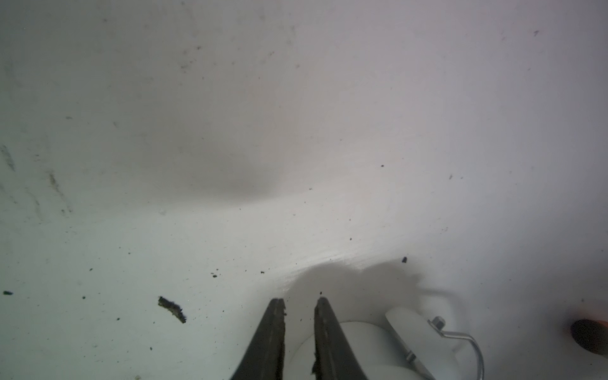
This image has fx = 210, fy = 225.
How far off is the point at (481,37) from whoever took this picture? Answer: 129 millimeters
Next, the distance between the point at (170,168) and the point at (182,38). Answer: 70 millimeters
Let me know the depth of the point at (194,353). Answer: 158 millimeters
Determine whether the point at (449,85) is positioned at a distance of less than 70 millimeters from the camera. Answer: no
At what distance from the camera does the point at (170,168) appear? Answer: 131 millimeters
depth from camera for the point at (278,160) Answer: 134 millimeters
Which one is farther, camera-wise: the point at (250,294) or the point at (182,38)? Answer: the point at (250,294)
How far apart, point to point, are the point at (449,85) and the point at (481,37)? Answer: 31 millimeters
